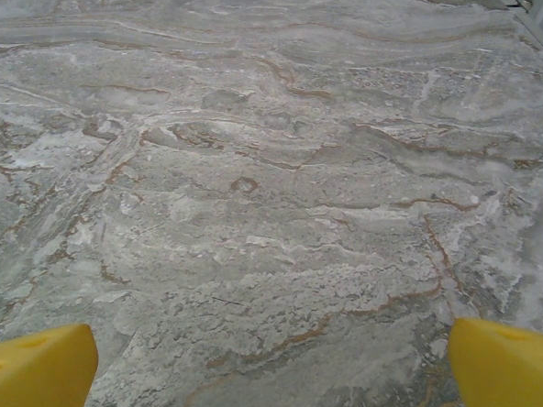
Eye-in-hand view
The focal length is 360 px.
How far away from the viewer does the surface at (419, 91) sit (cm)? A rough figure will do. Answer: 25 cm, roughly.
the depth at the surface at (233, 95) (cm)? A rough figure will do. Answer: Roughly 25 cm.
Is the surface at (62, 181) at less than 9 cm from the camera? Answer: no
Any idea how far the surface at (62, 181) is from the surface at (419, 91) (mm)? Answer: It comes to 234 mm.
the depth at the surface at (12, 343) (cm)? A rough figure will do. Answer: It's 8 cm away.
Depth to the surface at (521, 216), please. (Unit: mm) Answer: Maybe 183 mm.
